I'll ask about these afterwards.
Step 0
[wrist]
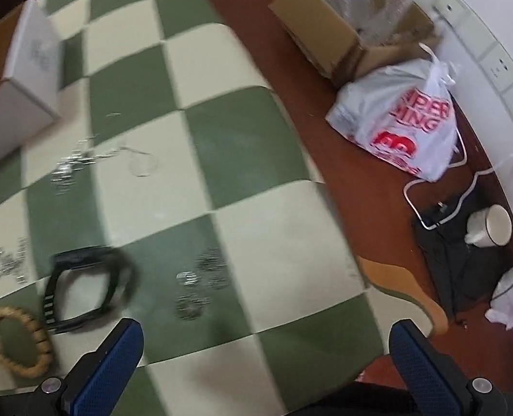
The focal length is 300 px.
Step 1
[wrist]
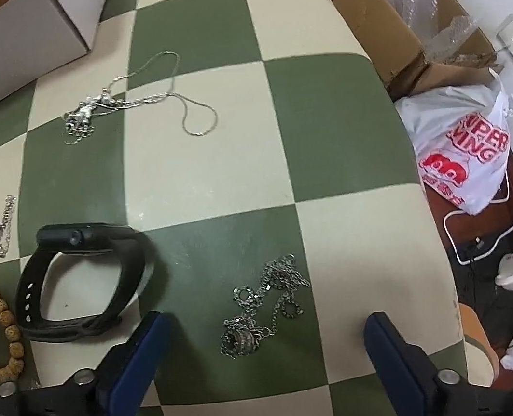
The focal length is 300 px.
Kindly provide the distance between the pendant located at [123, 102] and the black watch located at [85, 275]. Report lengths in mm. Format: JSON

{"value_mm": 90}

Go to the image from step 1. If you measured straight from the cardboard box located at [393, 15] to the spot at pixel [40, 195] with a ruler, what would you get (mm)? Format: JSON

{"value_mm": 633}

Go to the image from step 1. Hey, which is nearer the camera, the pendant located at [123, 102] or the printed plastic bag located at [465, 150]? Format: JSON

{"value": "pendant"}

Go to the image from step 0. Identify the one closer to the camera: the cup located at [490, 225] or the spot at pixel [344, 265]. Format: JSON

{"value": "spot at pixel [344, 265]"}

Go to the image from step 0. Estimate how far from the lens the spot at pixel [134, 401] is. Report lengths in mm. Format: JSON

{"value_mm": 157}

